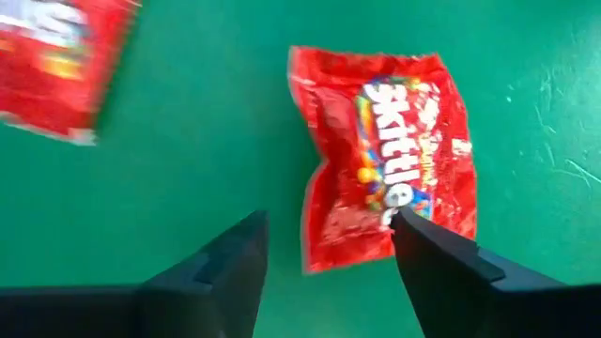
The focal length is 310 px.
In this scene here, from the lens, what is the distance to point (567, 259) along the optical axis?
133 millimetres

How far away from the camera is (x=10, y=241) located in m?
0.122

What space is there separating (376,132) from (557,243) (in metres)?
0.099

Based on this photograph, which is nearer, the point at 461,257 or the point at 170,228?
the point at 461,257

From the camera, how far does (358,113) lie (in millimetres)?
112

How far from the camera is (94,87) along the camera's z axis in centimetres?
11.8

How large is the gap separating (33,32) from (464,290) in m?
0.163

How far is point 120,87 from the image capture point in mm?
123

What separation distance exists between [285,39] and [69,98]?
0.287 ft

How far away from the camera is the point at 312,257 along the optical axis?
0.118 m

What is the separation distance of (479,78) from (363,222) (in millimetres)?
80

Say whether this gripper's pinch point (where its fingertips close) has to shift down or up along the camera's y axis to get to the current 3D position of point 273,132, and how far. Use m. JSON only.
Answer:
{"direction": "up", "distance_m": 0.033}

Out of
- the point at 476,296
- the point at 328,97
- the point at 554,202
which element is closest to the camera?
the point at 476,296

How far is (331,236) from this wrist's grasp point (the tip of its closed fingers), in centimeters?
1.1

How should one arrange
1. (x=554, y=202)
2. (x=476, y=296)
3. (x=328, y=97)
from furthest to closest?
(x=554, y=202) > (x=328, y=97) > (x=476, y=296)

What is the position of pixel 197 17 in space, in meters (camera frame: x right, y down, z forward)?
(-0.044, -0.062, 0.124)

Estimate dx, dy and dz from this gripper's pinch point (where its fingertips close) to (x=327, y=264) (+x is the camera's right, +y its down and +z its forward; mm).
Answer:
(-2, 19, 11)

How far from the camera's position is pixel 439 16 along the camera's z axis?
128mm

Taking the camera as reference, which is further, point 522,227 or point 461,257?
point 522,227

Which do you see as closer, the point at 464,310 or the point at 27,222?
the point at 464,310

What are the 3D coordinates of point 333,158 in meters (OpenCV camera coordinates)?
(0.011, -0.004, 0.112)

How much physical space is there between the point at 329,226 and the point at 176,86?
0.083 metres

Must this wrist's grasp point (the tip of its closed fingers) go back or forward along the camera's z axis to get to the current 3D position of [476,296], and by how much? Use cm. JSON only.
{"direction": "back", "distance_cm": 4.8}

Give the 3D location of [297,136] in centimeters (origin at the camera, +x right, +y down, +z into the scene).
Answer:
(-0.3, -1.3, 12.6)

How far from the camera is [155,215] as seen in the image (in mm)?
124

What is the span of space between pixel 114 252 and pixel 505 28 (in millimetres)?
190

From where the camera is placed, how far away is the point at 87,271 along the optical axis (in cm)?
12.3
